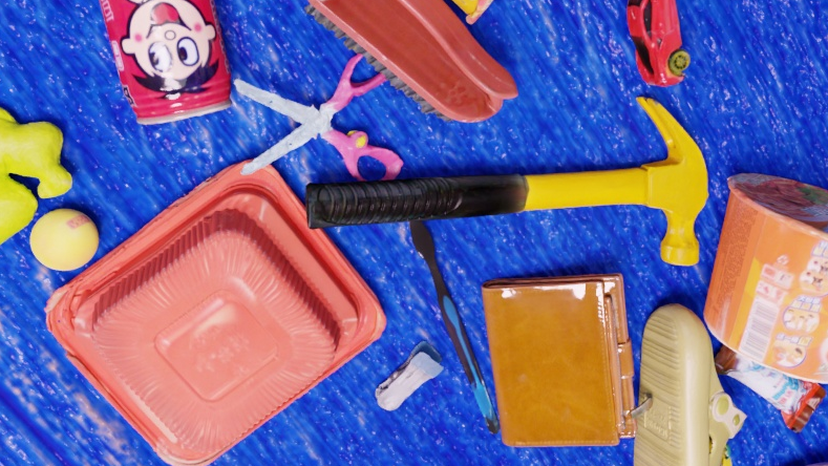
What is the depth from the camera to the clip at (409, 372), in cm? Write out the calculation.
Edge pixels: (436, 350), (380, 407)
Real size across the view ≈ 5.9 cm
Size in the image = √((436 - 380)² + (407 - 350)²) = 80 px
Focal length ≈ 960 px
Distance from the camera = focal length × real size / size in the image = 960 × 5.9 / 80 = 70.8 cm
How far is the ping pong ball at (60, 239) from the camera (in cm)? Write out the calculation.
Edge pixels: (29, 239), (99, 239)
Real size across the view ≈ 4.5 cm
Size in the image = 99 - 29 = 70 px
Distance from the camera = focal length × real size / size in the image = 960 × 4.5 / 70 = 61.7 cm
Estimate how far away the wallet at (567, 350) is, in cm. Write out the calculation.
Edge pixels: (557, 276), (557, 446)
Real size across the view ≈ 12.7 cm
Size in the image = 446 - 276 = 170 px
Distance from the camera = focal length × real size / size in the image = 960 × 12.7 / 170 = 71.7 cm
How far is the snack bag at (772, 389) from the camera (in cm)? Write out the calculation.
Edge pixels: (719, 347), (813, 412)
Real size across the view ≈ 9.3 cm
Size in the image = √((813 - 719)² + (412 - 347)²) = 114 px
Distance from the camera = focal length × real size / size in the image = 960 × 9.3 / 114 = 78.3 cm
